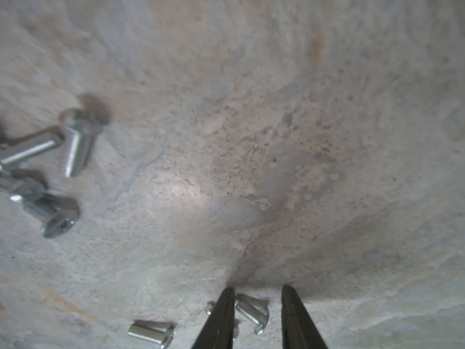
**How big is the sideways gap from the hand to the short screw located at (x=57, y=221), and which way in millimetres? Answer in a sentence.**
Laterally, the short screw located at (x=57, y=221) lies away from the gripper tips by 75 mm left.

**What up/down adjustment of the end effector, in its own frame, centers it on the short screw located at (x=57, y=221) in millimetres? Answer in a sentence.**
Measured in the wrist cam image, the short screw located at (x=57, y=221)'s vertical distance from the end effector's aim line is 44 mm up.

**What's the distance between the gripper's fingertips and the stray screw located at (x=257, y=315) in millimetres? Answer in a sentence.**
The distance separating the stray screw located at (x=257, y=315) from the fingertips is 12 mm.

